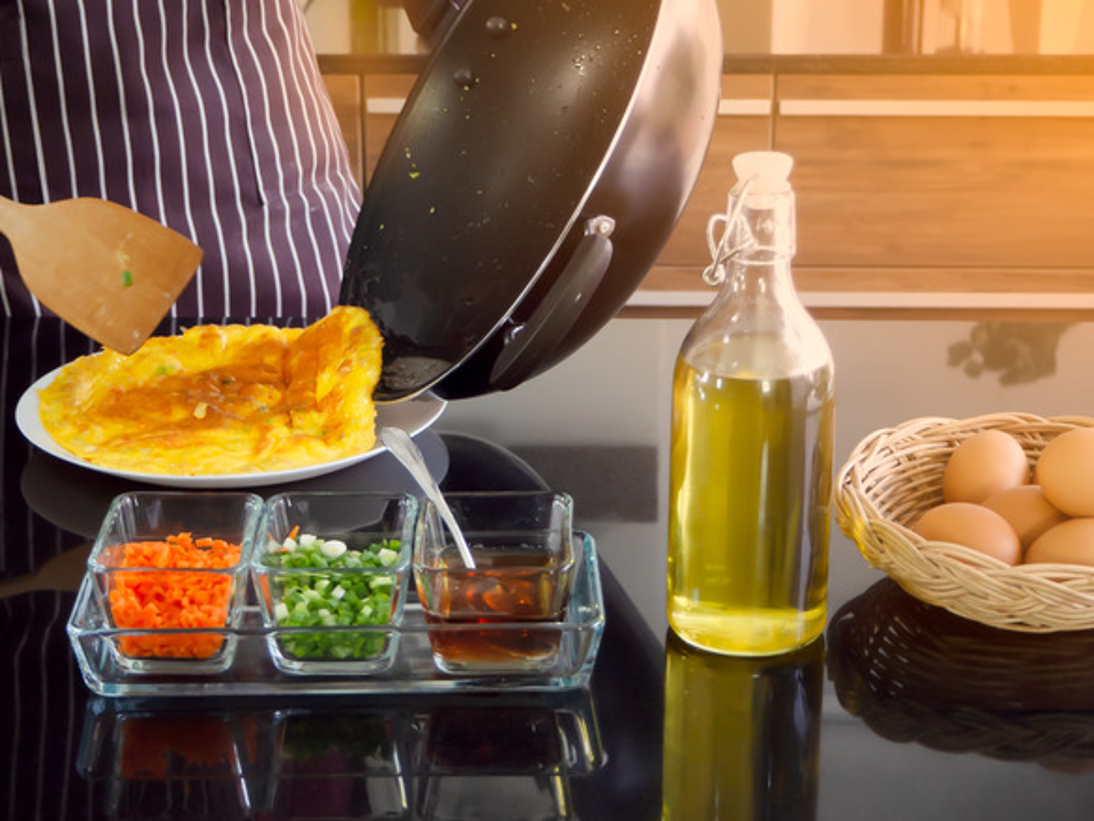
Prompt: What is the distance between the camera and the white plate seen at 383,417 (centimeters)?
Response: I'd estimate 145.0 cm.

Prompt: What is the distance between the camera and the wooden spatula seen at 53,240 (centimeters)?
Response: I'd estimate 144.3 cm.

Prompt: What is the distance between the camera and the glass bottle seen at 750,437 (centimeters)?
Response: I'd estimate 111.8 cm.

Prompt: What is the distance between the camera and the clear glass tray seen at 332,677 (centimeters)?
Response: I'd estimate 112.1 cm.

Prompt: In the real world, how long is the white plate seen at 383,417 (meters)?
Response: Maybe 0.261 m.

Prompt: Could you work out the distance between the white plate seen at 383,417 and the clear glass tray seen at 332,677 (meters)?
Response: Just about 0.353 m.

